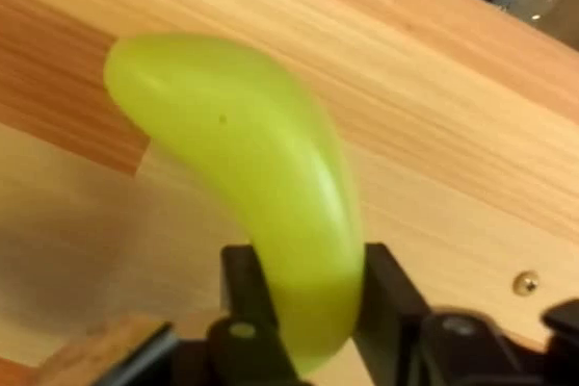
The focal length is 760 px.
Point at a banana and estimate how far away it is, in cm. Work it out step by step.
Pixel: (265, 135)
Opposite edges: (168, 32), (356, 307)
Apparent size = sqrt((356 - 168)^2 + (307 - 32)^2) = 333 px
Real size ≈ 6.6 cm
Depth = focal length * real size / apparent size = 760 * 6.6 / 333 = 15.1 cm
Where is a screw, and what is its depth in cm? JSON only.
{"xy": [526, 283], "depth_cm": 22.9}
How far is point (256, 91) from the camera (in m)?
0.14
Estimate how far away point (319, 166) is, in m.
0.15
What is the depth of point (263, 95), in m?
0.14
